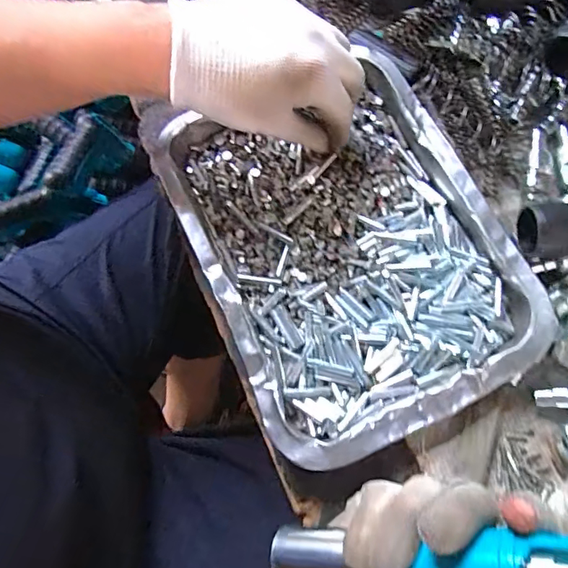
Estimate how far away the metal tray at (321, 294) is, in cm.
31.4
